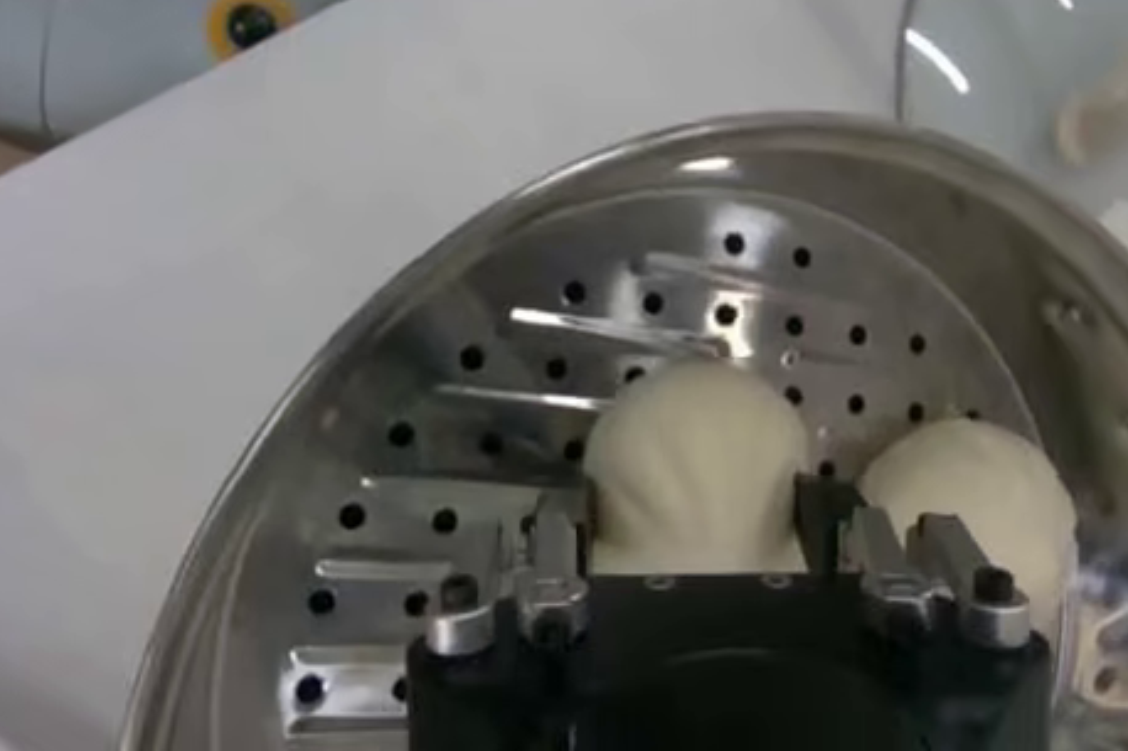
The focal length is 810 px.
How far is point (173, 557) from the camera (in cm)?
33.1
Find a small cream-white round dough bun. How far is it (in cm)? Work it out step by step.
Position in the image: (959, 469)
Opposite edges: (898, 441), (1073, 565)
Apparent size = √((1073 − 898)² + (565 − 441)²) = 214 px
Real size ≈ 6.4 cm
Depth = focal length × real size ÷ apparent size = 810 × 6.4 ÷ 214 = 24.2 cm
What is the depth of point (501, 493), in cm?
23.1
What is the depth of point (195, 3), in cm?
77.7
